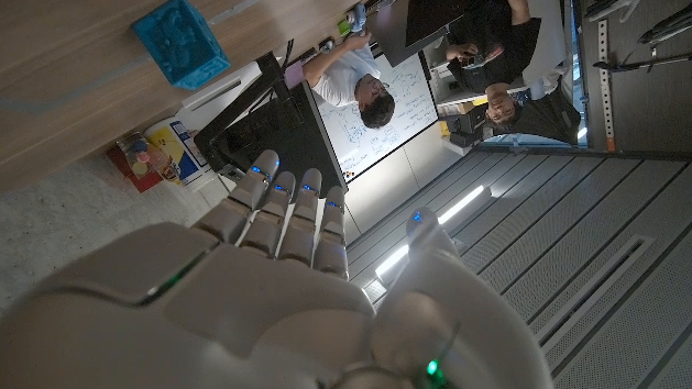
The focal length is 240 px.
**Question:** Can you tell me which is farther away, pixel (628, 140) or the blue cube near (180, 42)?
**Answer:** pixel (628, 140)

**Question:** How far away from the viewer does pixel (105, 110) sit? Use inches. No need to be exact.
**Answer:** 14 inches

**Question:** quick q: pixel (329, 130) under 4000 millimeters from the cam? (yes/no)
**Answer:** yes

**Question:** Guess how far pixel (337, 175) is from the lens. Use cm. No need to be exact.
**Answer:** 85 centimeters

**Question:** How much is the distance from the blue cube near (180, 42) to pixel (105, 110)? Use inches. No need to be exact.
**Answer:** 8 inches

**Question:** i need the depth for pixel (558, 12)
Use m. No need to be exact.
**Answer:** 1.83 meters

